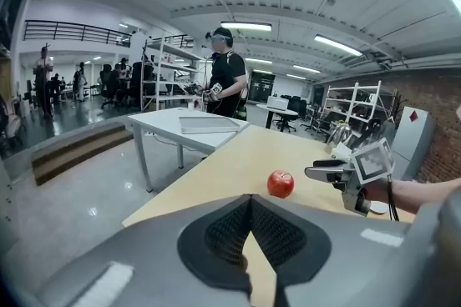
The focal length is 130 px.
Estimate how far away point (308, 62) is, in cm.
445.6
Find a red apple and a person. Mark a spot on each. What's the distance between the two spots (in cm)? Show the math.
Red apple: at (281, 183), depth ≈ 32.3 cm
Person: at (227, 76), depth ≈ 116.5 cm
Gap across the image ≈ 77.8 cm
Depth gap = 116.5 − 32.3 = 84.2 cm
Total distance = √(gap across the image² + depth gap²) = √(77.8² + 84.2²) = 114.6 cm
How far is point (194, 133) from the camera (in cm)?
64.8
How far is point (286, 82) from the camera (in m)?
5.19
